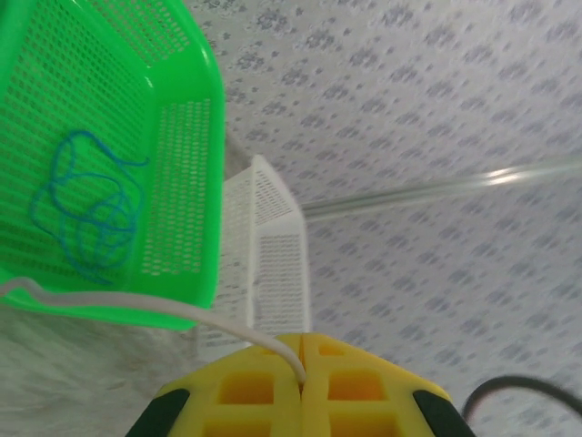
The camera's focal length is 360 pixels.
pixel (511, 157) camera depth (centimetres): 86.1
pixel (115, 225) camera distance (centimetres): 39.0
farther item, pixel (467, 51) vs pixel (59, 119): pixel (467, 51)
